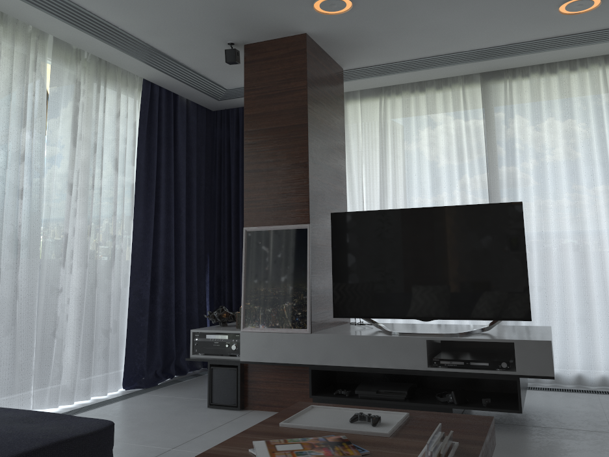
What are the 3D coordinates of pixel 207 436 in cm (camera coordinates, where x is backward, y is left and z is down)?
(-329, 54, 115)

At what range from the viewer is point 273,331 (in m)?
3.82

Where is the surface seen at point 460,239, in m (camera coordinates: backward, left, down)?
(-3.59, -0.97, 0.07)

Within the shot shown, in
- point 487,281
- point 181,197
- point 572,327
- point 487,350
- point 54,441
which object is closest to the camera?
point 54,441

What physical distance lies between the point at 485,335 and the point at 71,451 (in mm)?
2315

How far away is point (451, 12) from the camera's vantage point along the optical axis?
3.65 metres

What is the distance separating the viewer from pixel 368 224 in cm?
383

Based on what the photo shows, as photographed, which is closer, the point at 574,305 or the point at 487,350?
the point at 487,350

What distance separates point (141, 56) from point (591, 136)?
11.8 ft

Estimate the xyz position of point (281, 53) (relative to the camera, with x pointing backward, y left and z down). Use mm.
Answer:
(-3996, 162, -1242)

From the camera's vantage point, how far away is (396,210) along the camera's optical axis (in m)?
3.76

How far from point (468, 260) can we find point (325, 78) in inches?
67.4

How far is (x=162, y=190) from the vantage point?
16.5 feet

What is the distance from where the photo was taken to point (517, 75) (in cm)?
479

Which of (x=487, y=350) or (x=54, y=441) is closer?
(x=54, y=441)

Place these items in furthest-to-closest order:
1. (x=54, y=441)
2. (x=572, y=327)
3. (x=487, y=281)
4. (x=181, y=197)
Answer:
(x=181, y=197) → (x=572, y=327) → (x=487, y=281) → (x=54, y=441)

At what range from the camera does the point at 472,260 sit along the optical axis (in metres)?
3.56

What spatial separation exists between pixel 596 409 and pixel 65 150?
3.96m

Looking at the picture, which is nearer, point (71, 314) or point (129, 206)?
point (71, 314)

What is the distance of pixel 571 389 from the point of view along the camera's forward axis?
14.4 ft

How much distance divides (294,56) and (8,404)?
9.50 feet

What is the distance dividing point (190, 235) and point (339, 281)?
81.5 inches

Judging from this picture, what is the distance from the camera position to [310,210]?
3850 millimetres
